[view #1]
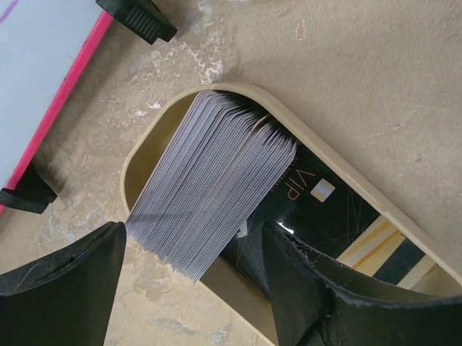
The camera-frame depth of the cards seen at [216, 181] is 135 mm.
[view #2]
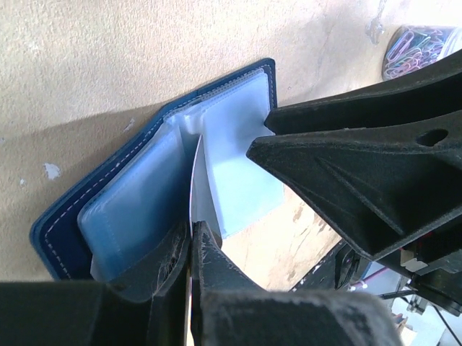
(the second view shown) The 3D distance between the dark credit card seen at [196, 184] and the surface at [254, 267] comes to 134 mm.
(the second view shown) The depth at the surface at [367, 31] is 260 mm.
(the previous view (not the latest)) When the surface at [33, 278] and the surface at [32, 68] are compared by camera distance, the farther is the surface at [32, 68].
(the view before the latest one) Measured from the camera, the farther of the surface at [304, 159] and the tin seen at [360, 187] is the surface at [304, 159].
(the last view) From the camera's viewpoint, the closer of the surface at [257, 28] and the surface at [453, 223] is the surface at [453, 223].
